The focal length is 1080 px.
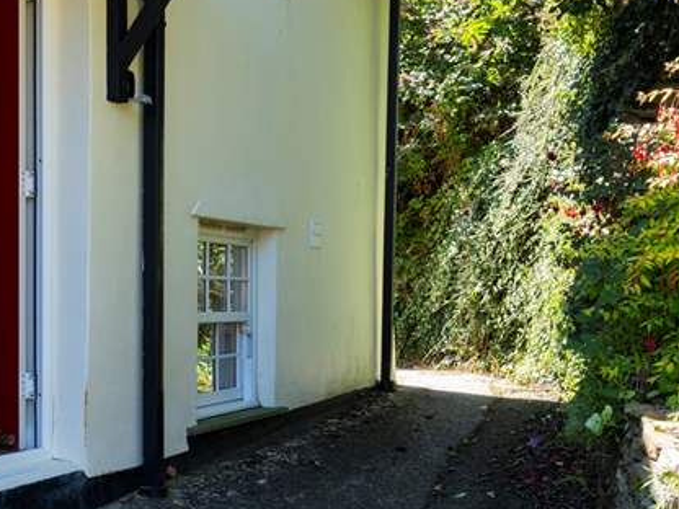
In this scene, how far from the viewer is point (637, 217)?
5.46 m

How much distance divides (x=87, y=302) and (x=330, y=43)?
4016mm

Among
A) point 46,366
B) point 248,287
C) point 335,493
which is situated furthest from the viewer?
point 248,287

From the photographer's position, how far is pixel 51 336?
4675 mm

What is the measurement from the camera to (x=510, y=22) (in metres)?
8.97

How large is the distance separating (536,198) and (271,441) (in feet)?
14.8

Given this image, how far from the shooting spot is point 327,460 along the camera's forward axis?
6.42m

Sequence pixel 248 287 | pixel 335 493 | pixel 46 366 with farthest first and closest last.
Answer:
pixel 248 287, pixel 335 493, pixel 46 366

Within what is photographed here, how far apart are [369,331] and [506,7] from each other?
9.91 feet

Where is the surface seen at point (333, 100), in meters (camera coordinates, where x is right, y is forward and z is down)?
(-0.05, 8.32, -1.20)

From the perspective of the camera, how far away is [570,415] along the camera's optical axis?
205 inches

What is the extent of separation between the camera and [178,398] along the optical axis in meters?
5.53

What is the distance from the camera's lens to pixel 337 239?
8527 millimetres

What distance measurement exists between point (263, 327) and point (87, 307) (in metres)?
2.40

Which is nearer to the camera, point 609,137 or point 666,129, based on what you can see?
point 666,129

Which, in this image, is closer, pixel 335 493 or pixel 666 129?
pixel 666 129

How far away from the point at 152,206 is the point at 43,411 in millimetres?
1089

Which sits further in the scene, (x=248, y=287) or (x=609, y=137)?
(x=248, y=287)

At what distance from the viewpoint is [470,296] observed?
11311mm

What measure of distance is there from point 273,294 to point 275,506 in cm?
205

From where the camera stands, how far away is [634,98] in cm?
720

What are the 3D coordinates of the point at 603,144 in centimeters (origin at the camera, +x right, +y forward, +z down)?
(165, 682, -70)

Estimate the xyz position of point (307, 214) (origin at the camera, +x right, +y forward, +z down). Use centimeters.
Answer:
(-23, 773, -29)
